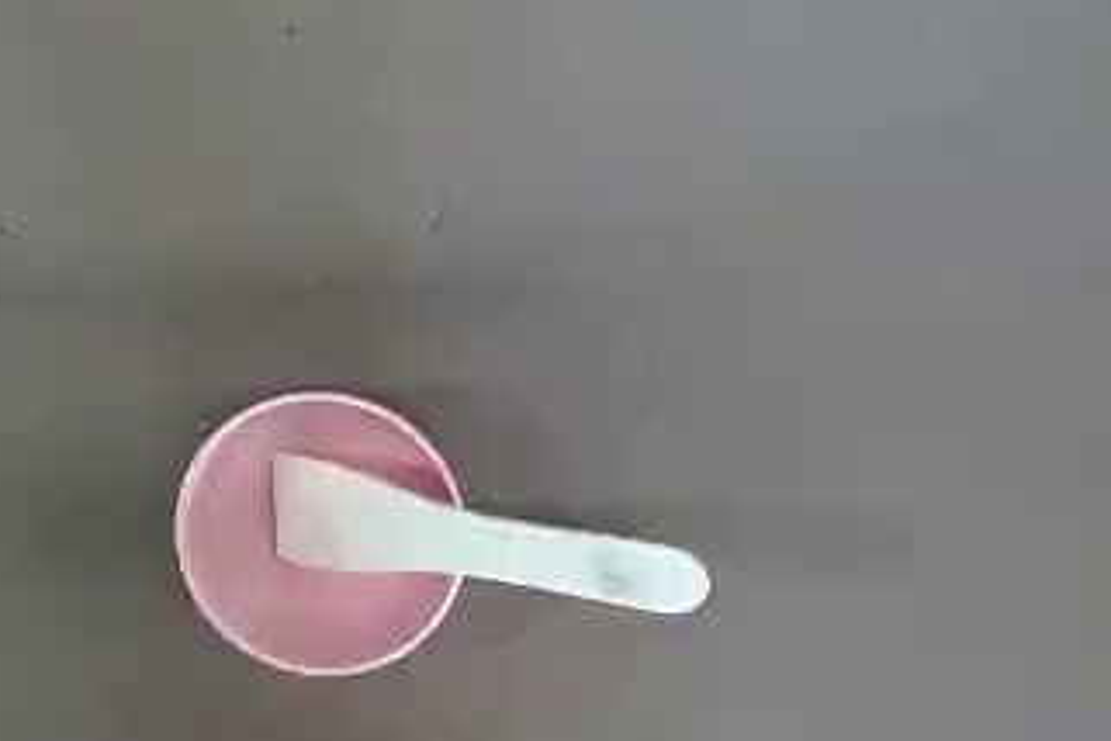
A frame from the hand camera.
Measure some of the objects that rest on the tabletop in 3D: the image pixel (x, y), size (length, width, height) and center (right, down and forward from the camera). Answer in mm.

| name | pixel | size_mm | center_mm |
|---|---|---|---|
| pink bowl | [299, 621] | [113, 111, 51] | [-98, 65, 571] |

